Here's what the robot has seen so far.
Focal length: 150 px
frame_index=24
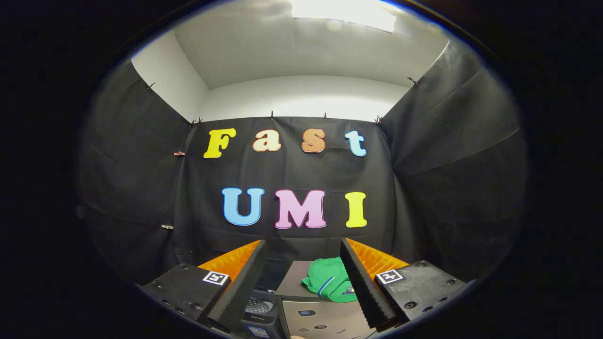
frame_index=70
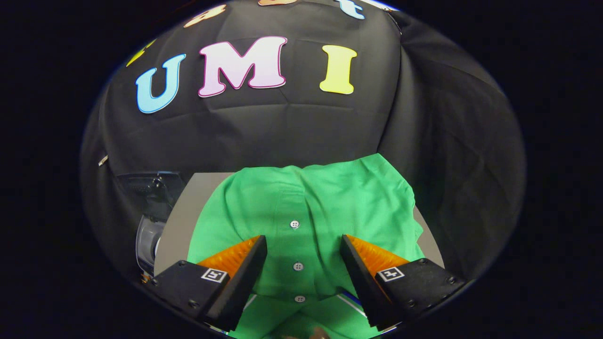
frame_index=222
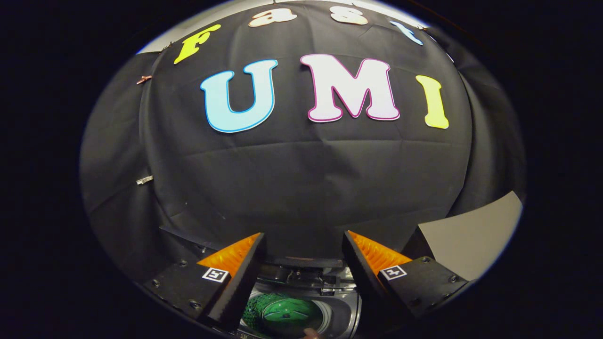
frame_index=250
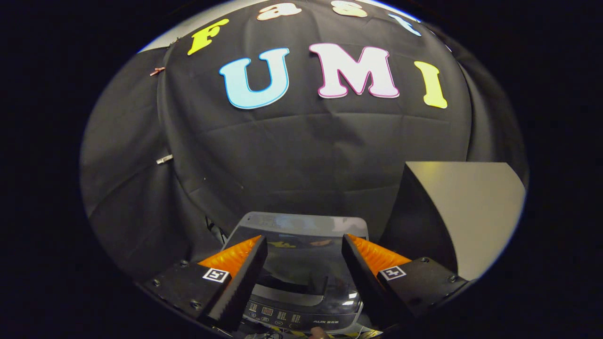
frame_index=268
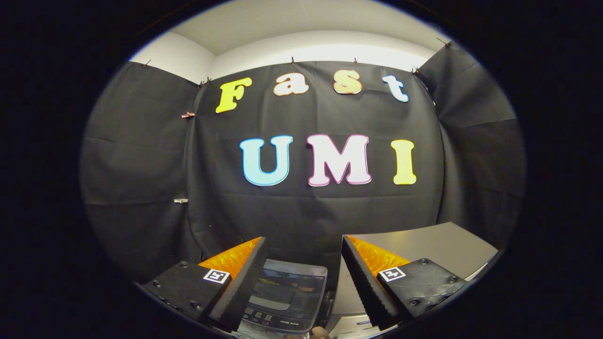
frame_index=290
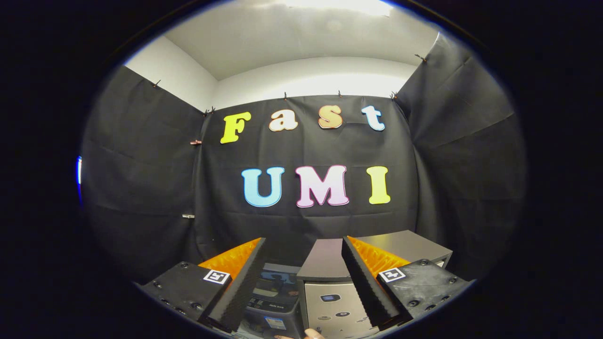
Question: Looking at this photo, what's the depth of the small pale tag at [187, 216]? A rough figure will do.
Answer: about 0.89m

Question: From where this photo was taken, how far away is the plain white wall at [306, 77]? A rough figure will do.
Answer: about 1.40m

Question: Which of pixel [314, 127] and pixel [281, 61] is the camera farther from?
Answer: pixel [281, 61]

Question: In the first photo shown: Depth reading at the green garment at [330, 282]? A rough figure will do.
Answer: about 0.31m

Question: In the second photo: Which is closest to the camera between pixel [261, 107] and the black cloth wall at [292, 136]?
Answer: pixel [261, 107]

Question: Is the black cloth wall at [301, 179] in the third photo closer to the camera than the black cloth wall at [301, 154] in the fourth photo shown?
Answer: yes

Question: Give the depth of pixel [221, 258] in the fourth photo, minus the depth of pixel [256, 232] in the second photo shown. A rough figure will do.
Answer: -0.05m

